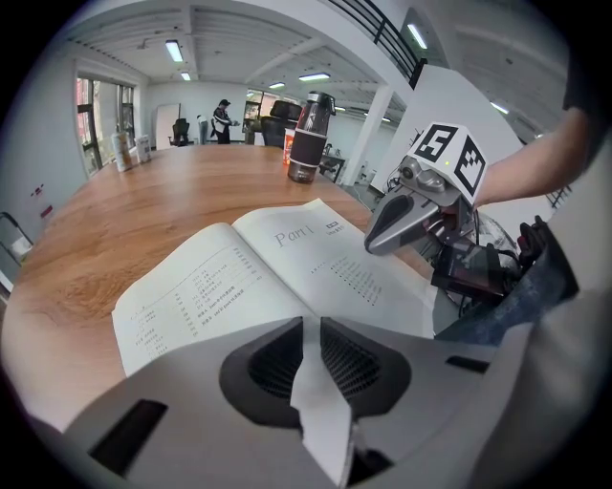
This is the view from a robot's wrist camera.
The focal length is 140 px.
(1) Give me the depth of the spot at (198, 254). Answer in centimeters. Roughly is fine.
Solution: 12cm.
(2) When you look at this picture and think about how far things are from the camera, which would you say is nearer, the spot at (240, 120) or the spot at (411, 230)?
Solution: The spot at (411, 230).
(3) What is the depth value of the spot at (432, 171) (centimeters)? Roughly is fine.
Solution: 13cm.
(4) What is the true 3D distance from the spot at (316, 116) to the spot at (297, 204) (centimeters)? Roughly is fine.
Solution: 24cm.
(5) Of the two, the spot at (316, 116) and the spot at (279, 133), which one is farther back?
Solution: The spot at (279, 133).
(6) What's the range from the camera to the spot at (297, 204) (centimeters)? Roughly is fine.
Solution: 32cm.
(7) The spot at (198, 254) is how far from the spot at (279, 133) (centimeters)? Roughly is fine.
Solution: 153cm.
